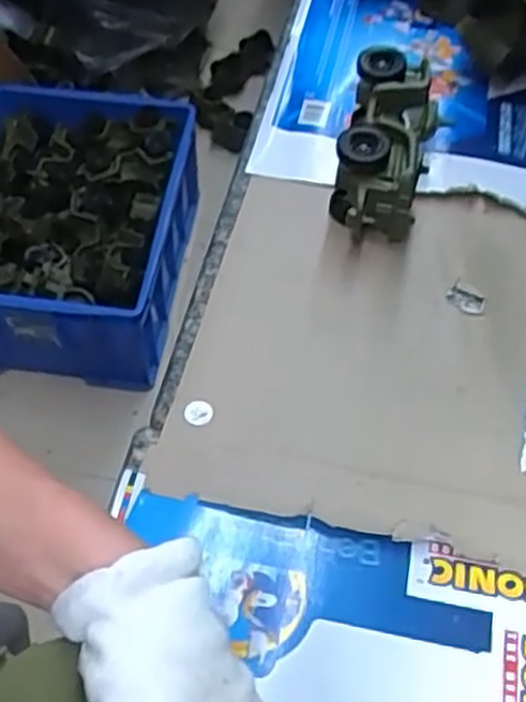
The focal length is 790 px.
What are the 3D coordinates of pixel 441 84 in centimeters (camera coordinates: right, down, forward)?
(18.5, -27.6, 81.3)

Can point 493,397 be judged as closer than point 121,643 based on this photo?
No

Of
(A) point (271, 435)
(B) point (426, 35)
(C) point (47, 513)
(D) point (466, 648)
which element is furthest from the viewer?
(B) point (426, 35)

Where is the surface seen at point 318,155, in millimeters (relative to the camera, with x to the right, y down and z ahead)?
(52, -183, 739)

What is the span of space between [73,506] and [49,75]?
1.440 metres

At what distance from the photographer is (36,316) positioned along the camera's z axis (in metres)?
1.266

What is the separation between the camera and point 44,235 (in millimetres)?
1377

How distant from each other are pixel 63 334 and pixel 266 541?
33.69 inches

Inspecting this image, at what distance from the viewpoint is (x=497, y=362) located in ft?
2.033

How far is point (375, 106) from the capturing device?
69.0 centimetres

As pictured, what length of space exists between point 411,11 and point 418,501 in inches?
23.41

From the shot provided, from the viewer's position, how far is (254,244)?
689 millimetres

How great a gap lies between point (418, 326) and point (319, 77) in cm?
31.8

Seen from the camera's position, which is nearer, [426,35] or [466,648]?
[466,648]

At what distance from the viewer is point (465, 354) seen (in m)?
0.624

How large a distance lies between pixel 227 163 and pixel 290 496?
129.6 centimetres

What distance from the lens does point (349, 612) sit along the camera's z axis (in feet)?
1.668

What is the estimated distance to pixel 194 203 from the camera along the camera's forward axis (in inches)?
64.17

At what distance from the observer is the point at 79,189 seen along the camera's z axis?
1.397 metres

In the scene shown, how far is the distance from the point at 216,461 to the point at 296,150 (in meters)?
0.332

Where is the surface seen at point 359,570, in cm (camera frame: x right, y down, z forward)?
(6.3, 14.4, 52.2)

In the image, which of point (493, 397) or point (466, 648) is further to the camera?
point (493, 397)

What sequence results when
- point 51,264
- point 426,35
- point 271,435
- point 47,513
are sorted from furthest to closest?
point 51,264, point 426,35, point 271,435, point 47,513
